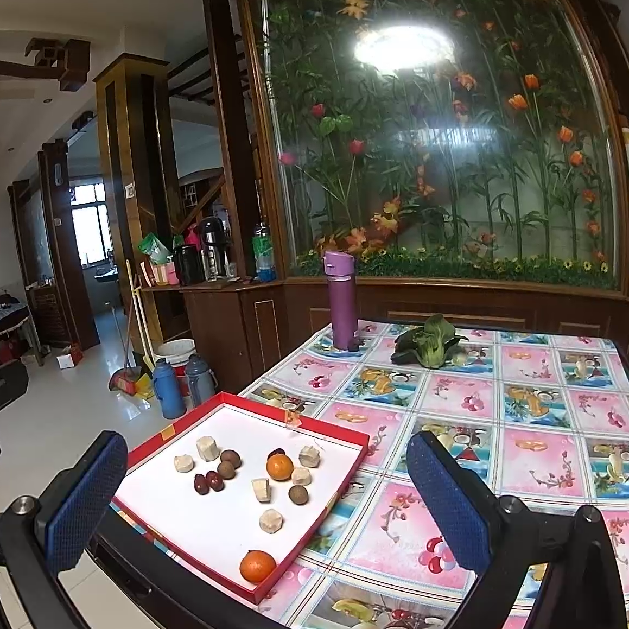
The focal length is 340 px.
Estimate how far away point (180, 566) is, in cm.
26.9
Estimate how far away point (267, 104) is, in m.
1.437
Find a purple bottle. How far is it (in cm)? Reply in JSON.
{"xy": [338, 263], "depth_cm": 68.2}
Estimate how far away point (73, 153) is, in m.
3.888
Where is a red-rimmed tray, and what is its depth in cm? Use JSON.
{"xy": [211, 530], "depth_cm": 31.2}
